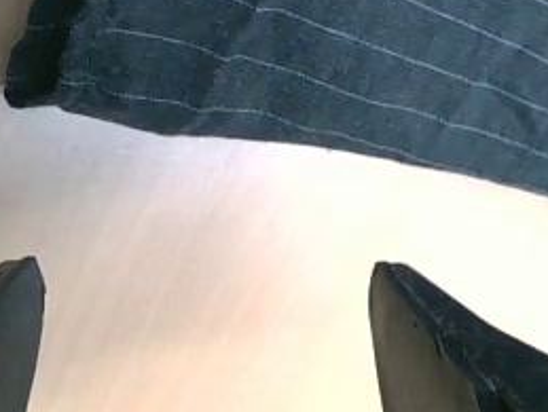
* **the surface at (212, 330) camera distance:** 20.8 centimeters.
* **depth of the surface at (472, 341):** 10.4 centimeters.
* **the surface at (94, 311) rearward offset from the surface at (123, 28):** 4.8 centimeters.
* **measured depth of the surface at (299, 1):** 15.3 centimeters.
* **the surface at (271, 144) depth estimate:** 18.7 centimeters.
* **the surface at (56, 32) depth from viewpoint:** 13.5 centimeters.
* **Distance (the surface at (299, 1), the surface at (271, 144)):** 4.2 centimeters.
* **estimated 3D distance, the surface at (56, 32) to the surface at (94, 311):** 7.2 centimeters.
